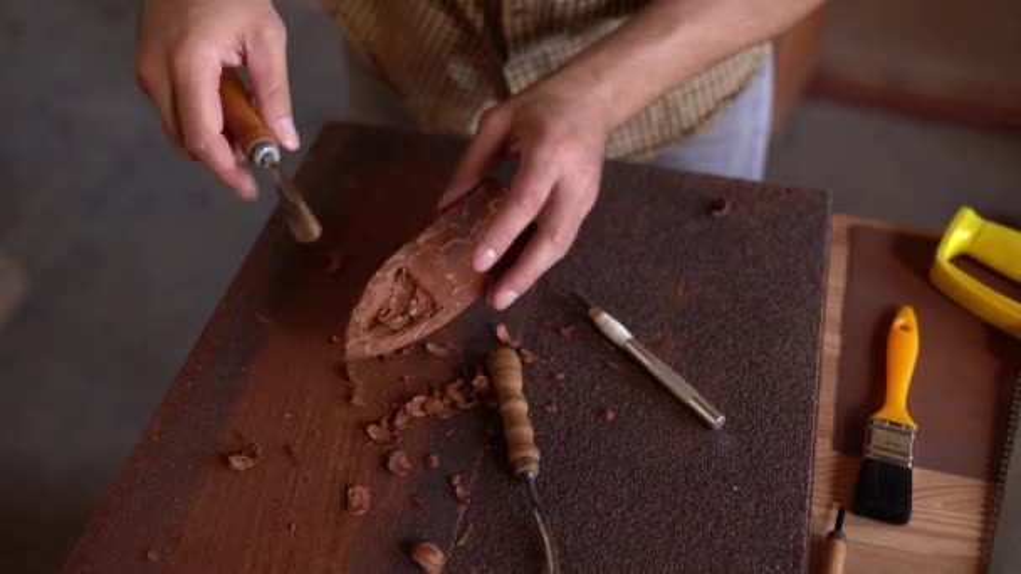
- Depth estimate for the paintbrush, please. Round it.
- About 118 cm.
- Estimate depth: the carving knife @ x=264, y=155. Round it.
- About 114 cm.
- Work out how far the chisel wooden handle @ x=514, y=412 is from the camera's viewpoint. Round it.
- About 114 cm.
